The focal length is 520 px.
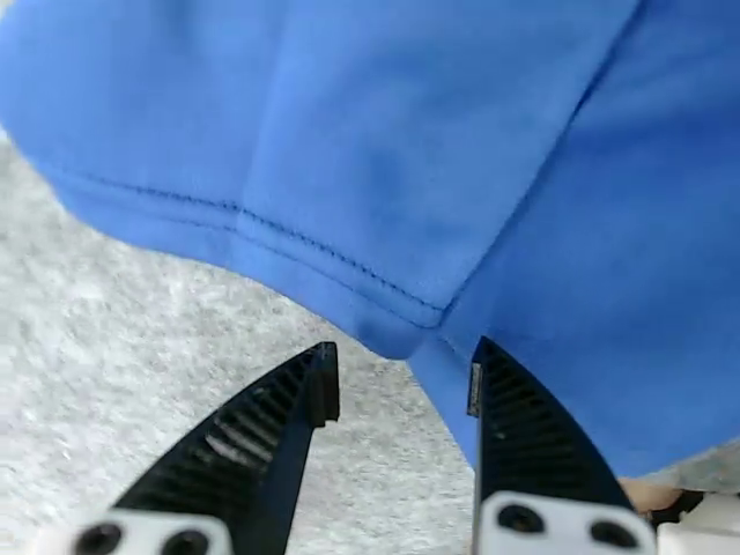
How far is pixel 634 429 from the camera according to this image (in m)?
0.172

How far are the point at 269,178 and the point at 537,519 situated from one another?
0.102m

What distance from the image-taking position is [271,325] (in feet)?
0.562

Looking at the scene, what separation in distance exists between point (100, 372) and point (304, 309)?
83 millimetres

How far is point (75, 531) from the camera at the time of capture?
0.072 metres

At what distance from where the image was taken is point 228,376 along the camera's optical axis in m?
0.186

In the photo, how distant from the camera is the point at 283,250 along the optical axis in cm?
14.9

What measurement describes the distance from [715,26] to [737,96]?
0.017 metres

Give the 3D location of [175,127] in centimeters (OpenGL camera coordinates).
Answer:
(-4.7, 3.7, -13.6)

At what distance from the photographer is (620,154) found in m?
0.131

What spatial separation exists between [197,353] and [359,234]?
7.6 centimetres

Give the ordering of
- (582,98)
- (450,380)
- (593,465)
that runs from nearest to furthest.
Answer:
(593,465), (582,98), (450,380)

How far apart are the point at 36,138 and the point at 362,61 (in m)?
0.089

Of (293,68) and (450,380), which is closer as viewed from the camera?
(293,68)

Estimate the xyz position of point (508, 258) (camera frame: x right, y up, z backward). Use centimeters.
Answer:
(4.3, 0.4, -14.8)

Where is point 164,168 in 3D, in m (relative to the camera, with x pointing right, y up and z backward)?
(-0.052, 0.028, -0.142)

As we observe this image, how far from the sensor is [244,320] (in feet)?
0.561

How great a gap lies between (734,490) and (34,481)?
0.914 feet

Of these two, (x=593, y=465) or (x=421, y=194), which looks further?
(x=421, y=194)

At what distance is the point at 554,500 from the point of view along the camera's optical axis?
7.7 centimetres

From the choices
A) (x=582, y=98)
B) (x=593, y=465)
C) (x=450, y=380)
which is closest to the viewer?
(x=593, y=465)

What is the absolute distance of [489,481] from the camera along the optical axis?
8.5 cm

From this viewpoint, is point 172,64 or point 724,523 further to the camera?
point 724,523
